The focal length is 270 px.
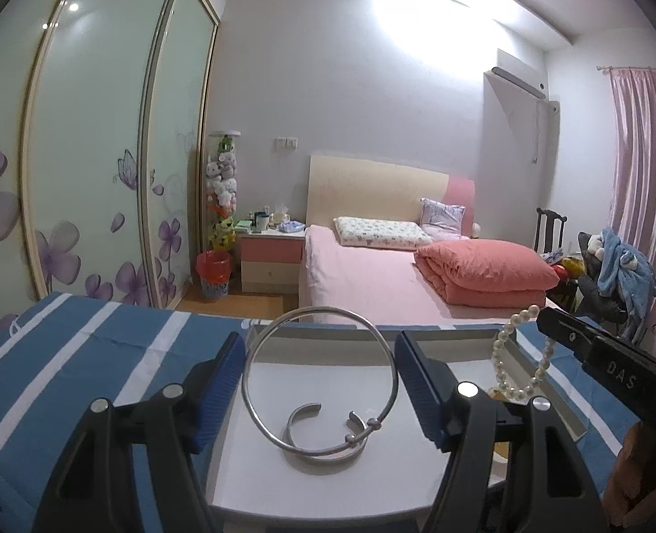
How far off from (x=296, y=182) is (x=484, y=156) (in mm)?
1743

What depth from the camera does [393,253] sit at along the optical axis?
1.708m

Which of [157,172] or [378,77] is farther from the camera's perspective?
[378,77]

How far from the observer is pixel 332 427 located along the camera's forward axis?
0.205 metres

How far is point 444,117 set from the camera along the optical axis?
196.2cm

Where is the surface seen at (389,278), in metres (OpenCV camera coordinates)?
(0.304, 0.059, 1.344)

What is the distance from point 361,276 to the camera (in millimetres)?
1336

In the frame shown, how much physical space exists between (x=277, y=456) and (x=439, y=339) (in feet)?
0.761

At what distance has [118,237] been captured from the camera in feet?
3.257

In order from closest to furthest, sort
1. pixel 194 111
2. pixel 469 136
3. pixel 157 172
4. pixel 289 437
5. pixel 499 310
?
1. pixel 289 437
2. pixel 499 310
3. pixel 157 172
4. pixel 194 111
5. pixel 469 136

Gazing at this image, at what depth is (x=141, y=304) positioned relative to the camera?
122.9 cm

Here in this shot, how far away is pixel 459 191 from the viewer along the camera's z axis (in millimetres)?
2116

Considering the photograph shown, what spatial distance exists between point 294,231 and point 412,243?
81.3 centimetres

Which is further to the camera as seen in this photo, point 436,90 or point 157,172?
point 436,90

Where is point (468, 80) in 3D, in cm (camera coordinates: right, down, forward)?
(130.8, -170.9, 184.0)

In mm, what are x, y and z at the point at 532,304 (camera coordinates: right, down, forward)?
(1047, 190, 1099)

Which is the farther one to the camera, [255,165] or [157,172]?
[255,165]

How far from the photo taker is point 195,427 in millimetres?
62

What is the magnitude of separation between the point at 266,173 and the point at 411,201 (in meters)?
1.171

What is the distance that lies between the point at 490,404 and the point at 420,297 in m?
1.187

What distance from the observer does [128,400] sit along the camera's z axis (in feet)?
0.604

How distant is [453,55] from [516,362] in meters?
2.684

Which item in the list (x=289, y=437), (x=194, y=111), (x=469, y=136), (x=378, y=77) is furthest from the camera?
(x=469, y=136)
